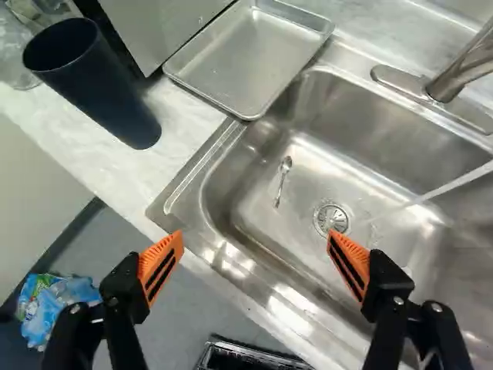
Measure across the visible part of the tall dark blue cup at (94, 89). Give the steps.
Physical size ≈ 7.9 cm
Opposite edges: (79, 108), (119, 59)
Size in pixels = √((119 − 79)² + (108 − 59)²) = 63 px
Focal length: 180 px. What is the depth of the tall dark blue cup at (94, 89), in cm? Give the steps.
Distance from the camera = focal length × physical size / size in pixels = 180 × 7.9 / 63 = 22.6 cm
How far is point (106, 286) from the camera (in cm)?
10.4
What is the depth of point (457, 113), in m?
0.331
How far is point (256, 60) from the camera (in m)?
0.392
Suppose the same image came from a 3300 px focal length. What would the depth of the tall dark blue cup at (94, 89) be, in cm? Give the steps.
Distance from the camera = focal length × physical size / size in pixels = 3300 × 7.9 / 63 = 413.8 cm
